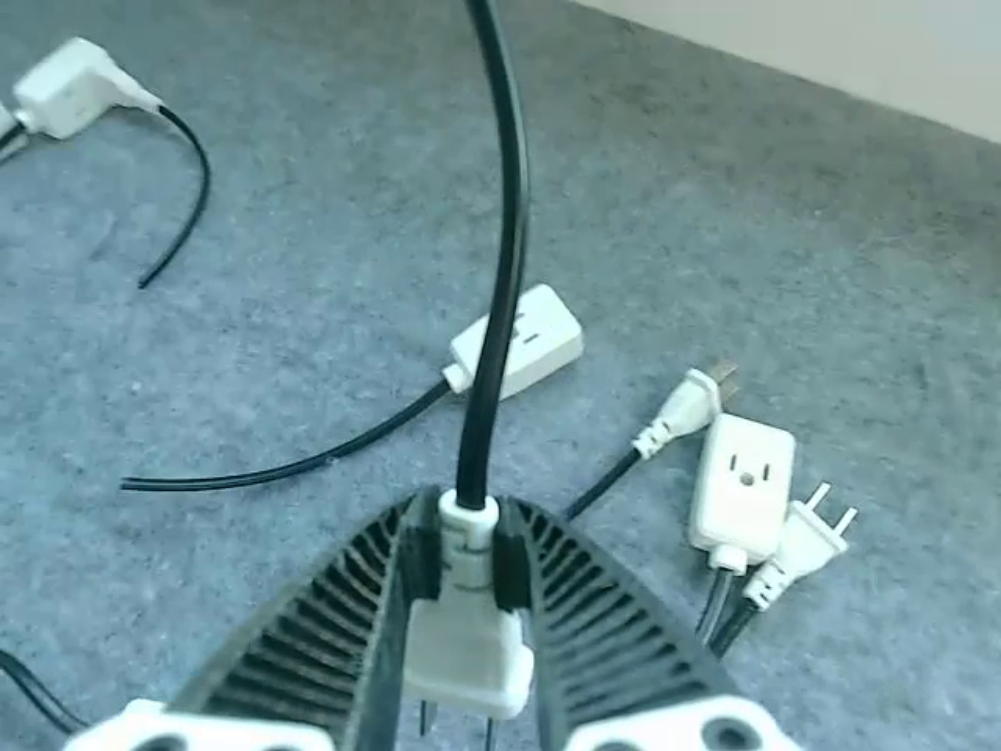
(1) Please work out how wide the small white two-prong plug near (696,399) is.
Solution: Approximately 19mm.
